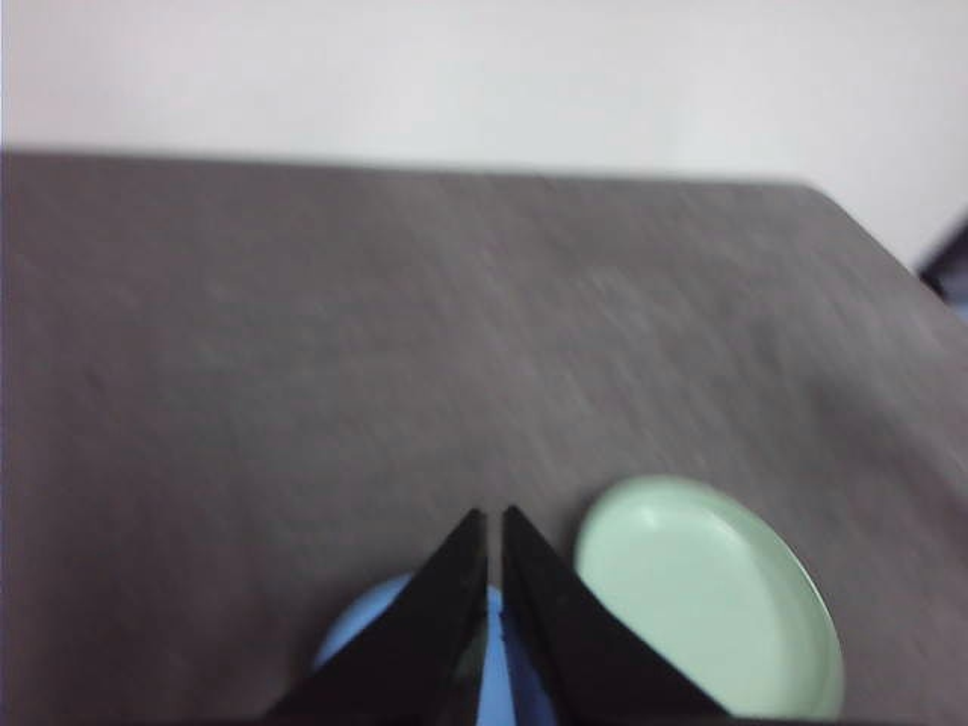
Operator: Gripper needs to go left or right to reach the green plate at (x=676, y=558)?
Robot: Right
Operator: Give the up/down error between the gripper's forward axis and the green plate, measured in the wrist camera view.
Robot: Down 251 mm
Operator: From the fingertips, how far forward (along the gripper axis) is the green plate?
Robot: Approx. 334 mm
